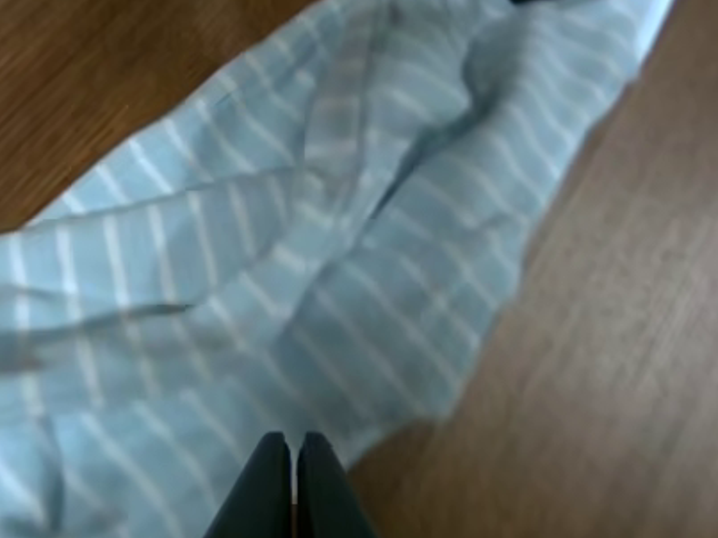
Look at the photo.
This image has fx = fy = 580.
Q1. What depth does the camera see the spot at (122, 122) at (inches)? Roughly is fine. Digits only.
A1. 6

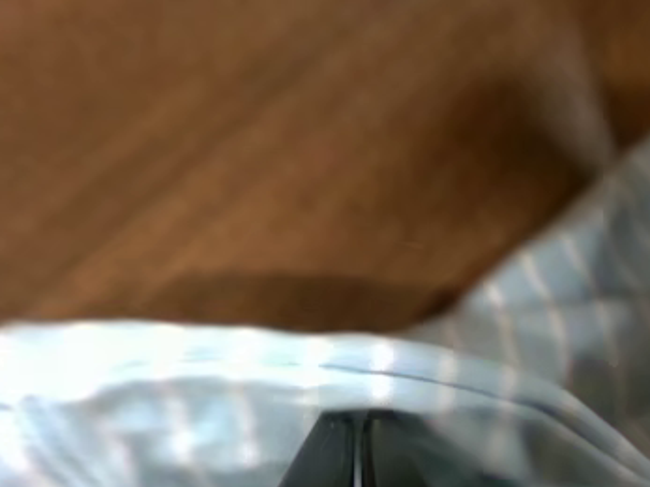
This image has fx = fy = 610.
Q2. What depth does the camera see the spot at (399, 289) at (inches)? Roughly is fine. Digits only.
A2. 5

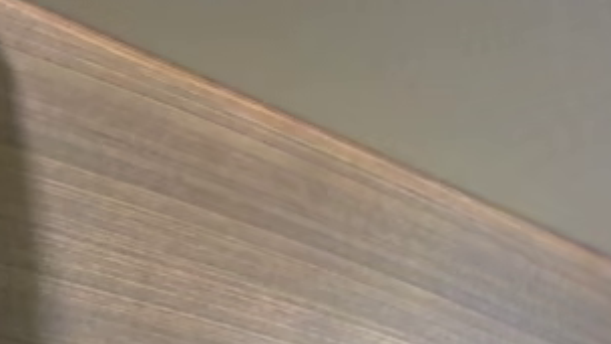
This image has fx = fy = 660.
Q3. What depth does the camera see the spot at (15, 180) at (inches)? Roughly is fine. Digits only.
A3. 14

